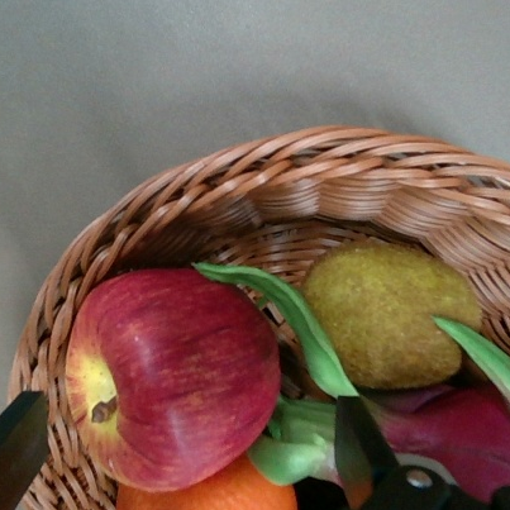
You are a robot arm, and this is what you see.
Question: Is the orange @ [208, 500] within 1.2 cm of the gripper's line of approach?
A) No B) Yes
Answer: A)

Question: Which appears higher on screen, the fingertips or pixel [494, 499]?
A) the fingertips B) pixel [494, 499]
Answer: A)

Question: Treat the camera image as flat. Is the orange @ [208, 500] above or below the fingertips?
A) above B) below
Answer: B)

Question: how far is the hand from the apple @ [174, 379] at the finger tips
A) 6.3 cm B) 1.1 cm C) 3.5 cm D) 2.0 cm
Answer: C)

